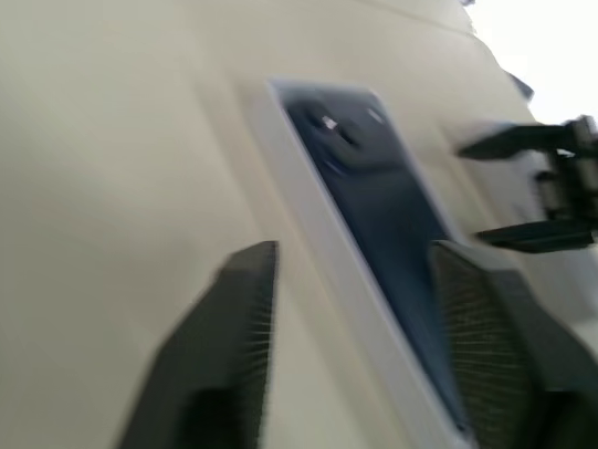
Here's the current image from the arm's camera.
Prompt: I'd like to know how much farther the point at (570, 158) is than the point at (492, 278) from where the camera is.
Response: Around 214 millimeters

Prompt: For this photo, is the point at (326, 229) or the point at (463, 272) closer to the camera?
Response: The point at (463, 272)

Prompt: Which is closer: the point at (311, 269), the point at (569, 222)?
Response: The point at (311, 269)

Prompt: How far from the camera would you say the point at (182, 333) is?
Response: Around 69 millimeters

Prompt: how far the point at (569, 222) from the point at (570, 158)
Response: Around 50 millimeters

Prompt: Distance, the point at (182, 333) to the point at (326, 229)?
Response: Around 126 millimeters

